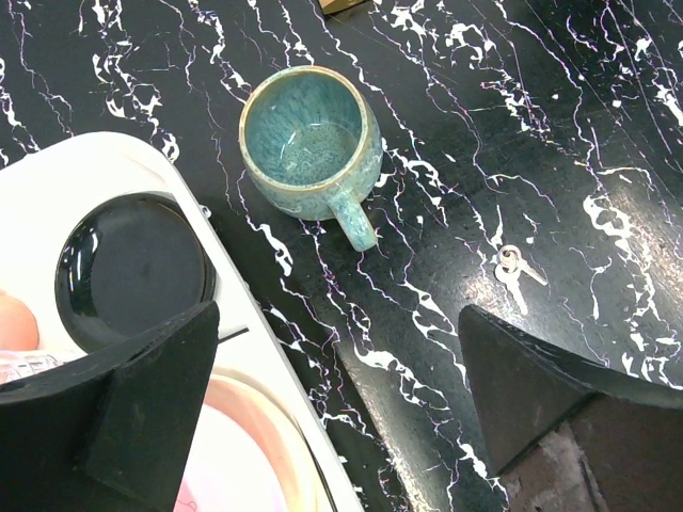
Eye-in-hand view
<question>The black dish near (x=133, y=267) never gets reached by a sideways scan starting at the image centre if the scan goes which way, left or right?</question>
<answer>right</answer>
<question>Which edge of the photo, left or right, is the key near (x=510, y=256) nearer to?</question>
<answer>right</answer>
